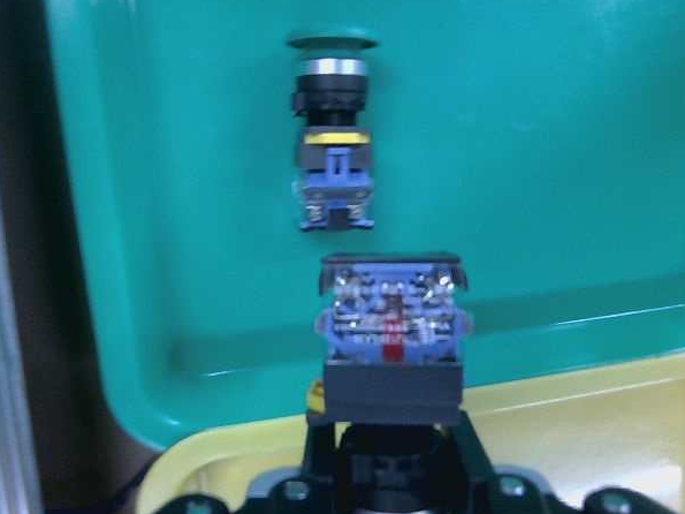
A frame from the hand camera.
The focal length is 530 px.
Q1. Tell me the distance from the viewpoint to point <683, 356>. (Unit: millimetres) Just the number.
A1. 258

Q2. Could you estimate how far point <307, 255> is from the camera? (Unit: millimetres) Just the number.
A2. 248

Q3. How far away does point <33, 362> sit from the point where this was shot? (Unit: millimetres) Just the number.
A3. 236

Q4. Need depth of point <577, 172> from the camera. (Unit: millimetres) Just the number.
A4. 261

